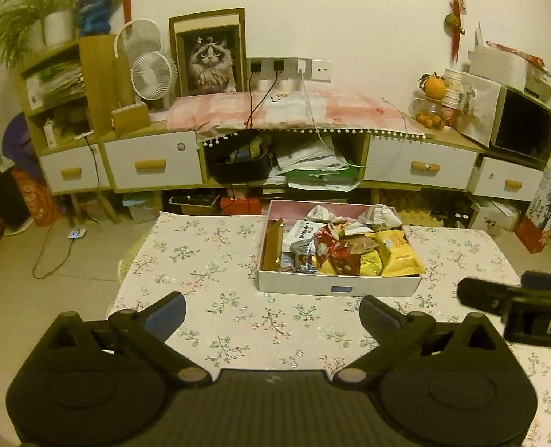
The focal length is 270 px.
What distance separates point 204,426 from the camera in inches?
1.63

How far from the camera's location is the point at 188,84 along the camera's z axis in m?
0.916

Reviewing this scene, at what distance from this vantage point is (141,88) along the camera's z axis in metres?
0.798

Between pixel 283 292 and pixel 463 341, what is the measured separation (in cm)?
34.1

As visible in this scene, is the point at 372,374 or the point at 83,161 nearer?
the point at 372,374

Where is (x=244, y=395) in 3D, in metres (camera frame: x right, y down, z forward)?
(-0.007, 0.038, 0.052)

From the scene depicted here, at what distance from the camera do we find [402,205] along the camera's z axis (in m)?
1.078

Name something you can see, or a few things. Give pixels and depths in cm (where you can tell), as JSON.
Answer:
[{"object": "fan", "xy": [152, 76], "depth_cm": 76.5}, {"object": "microwave", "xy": [523, 130]}]

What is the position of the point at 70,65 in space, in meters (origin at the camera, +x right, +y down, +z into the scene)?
(-0.699, -0.554, 0.607)

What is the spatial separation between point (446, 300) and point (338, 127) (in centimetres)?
59.0

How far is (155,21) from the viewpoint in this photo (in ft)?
2.472

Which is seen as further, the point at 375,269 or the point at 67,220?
the point at 67,220

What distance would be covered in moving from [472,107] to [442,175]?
0.329m

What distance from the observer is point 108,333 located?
7.5 cm

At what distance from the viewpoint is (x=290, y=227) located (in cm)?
44.7

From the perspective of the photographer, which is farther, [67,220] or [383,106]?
[67,220]

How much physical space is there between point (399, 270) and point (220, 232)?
323 millimetres

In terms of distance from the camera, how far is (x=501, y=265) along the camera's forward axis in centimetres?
42.4
